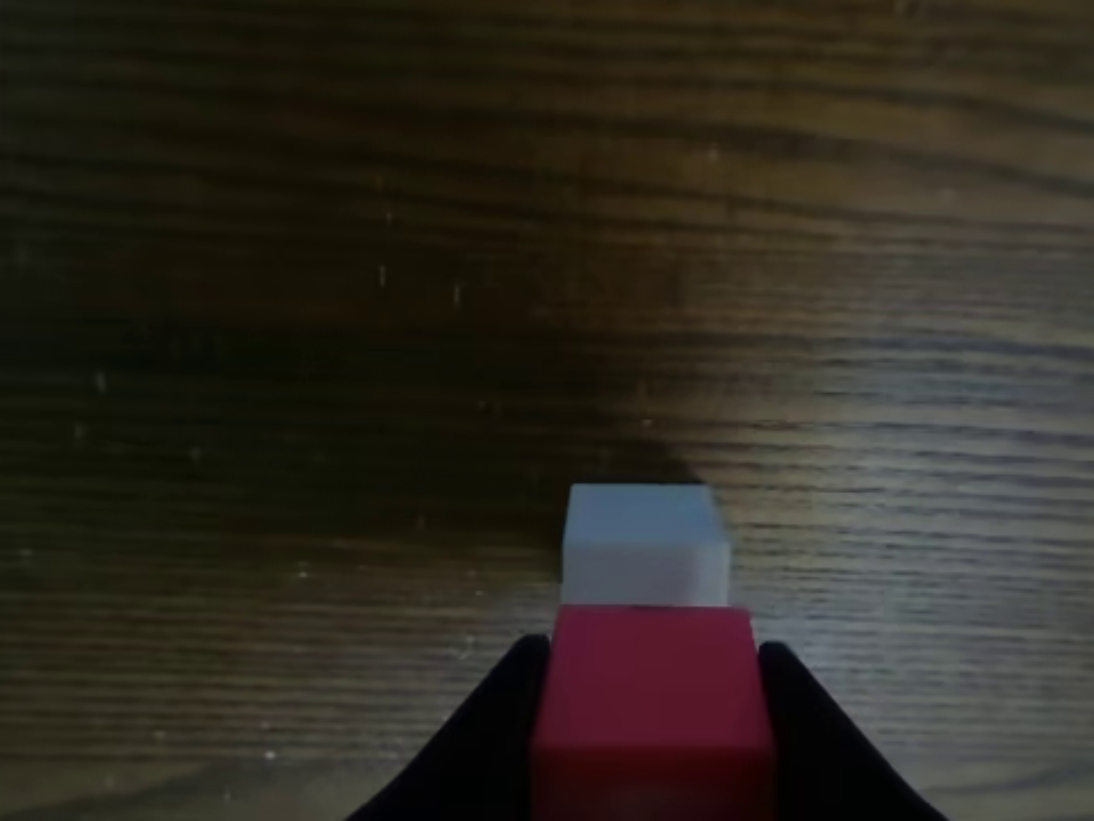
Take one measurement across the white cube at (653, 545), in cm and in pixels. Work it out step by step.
Real span ≈ 2.6 cm
Edges: (564, 545), (730, 545)
Span in the image = 730 - 564 = 166 px
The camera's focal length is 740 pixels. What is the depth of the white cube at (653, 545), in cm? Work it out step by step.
Depth = focal length * real span / span in the image = 740 * 2.6 / 166 = 11.6 cm
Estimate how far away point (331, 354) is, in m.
0.13
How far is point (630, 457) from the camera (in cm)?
13.7
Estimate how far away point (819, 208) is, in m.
0.13
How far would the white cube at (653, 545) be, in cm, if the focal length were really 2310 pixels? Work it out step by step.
Depth = focal length * real span / span in the image = 2310 * 2.6 / 166 = 36.2 cm
